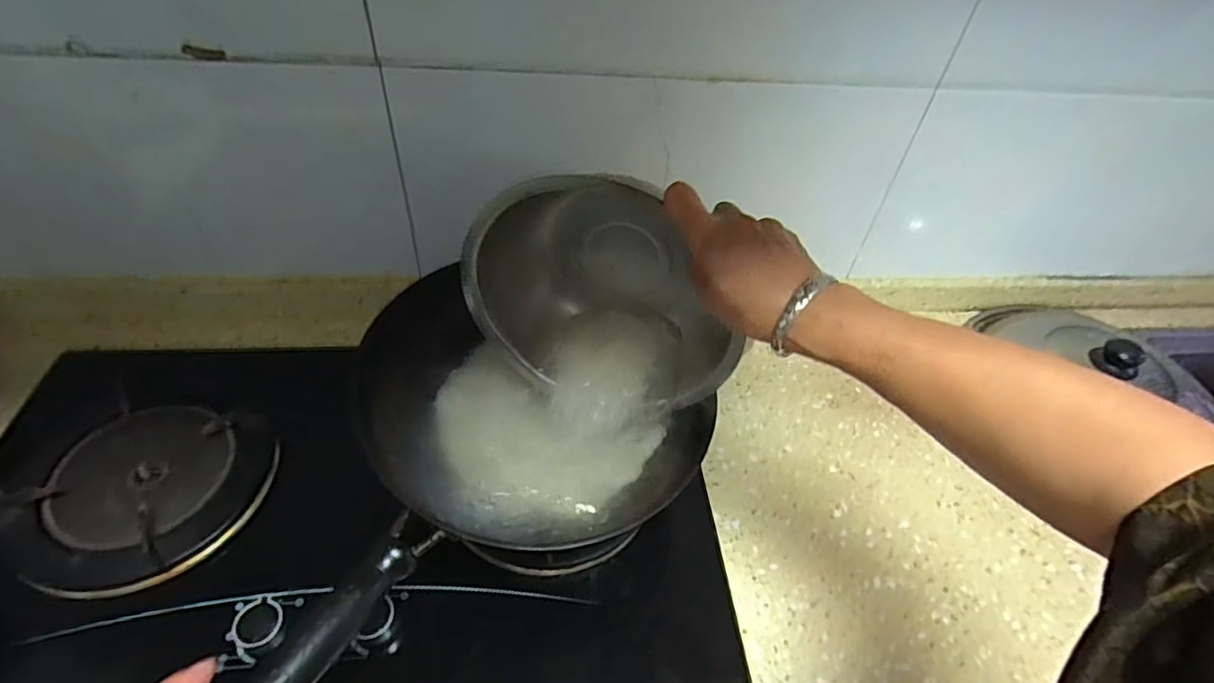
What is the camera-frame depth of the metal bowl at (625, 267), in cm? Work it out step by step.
Edge pixels: (484, 338), (745, 338)
Actual size across the line of sight ≈ 23.6 cm
Apparent size = 745 − 484 = 261 px
Focal length ≈ 590 px
Distance = focal length × actual size / apparent size = 590 × 23.6 / 261 = 53.3 cm
